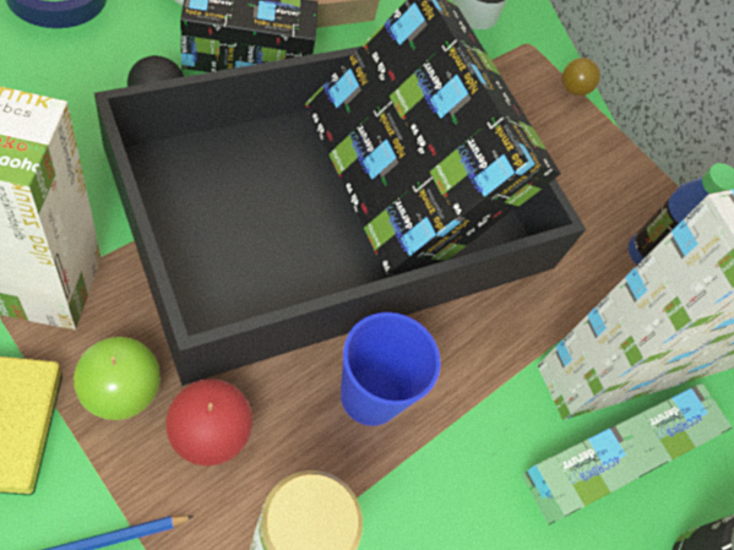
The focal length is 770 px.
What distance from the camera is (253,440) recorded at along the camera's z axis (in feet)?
2.07

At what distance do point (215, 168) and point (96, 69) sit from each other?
6.77 inches

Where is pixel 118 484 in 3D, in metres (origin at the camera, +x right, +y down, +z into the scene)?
(-0.192, 0.162, 0.593)

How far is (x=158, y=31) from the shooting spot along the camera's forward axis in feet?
2.71

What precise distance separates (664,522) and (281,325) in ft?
1.23

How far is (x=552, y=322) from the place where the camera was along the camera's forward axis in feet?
2.43

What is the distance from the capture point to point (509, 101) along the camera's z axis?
66.4 centimetres

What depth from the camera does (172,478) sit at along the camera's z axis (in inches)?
23.75

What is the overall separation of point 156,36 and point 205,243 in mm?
266

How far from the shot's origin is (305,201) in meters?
0.75

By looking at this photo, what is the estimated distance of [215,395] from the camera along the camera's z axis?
0.58 m

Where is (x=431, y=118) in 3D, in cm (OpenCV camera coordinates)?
(5.6, -13.7, 66.6)

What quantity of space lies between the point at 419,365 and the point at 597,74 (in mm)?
441

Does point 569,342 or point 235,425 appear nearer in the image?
point 235,425

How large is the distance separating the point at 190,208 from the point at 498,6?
0.44m

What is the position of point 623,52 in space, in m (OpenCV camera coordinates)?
(0.362, -0.315, 1.081)

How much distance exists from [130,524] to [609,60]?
903mm

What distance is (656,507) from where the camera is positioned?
67.0 centimetres

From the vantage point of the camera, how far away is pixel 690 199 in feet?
2.32
